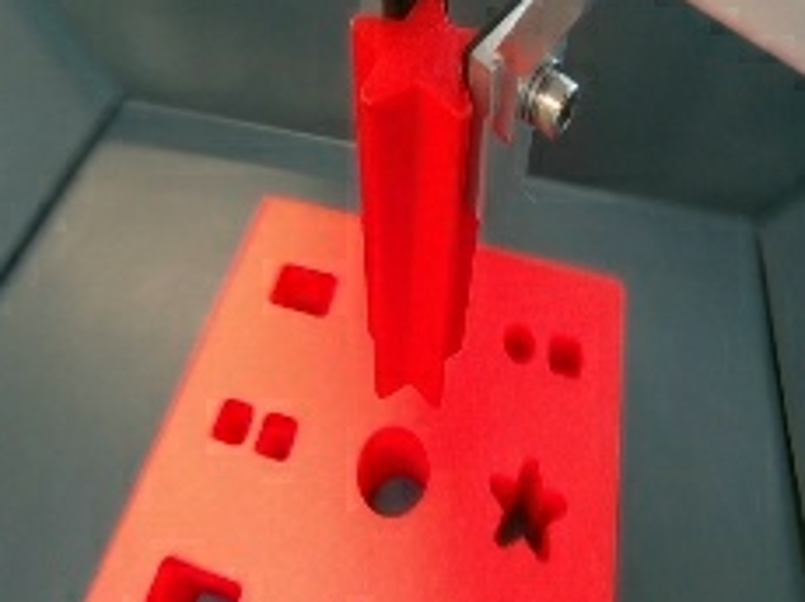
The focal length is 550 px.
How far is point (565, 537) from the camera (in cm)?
25.3
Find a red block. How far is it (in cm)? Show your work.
Pixel: (292, 533)
Endpoints: (152, 452), (617, 466)
Apparent size = sqrt((617 - 152)^2 + (466 - 452)^2) = 465 px
Actual size: about 23.3 cm
Depth = focal length * actual size / apparent size = 550 * 23.3 / 465 = 27.6 cm
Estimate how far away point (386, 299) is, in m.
0.157
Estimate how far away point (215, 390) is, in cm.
29.2
